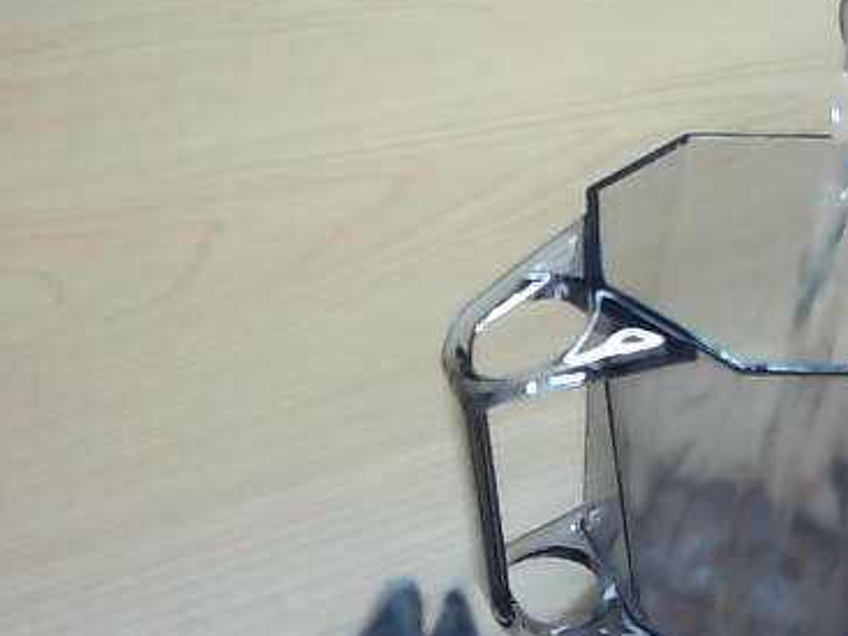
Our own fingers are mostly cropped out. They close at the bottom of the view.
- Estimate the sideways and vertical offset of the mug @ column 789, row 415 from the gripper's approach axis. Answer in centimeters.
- right: 5.1 centimeters, then down: 3.3 centimeters
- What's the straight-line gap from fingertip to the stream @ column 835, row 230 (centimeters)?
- approximately 15.5 centimeters
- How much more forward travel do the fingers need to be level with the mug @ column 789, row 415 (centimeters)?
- approximately 6.9 centimeters
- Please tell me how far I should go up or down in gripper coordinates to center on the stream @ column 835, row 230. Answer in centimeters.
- down: 3.5 centimeters
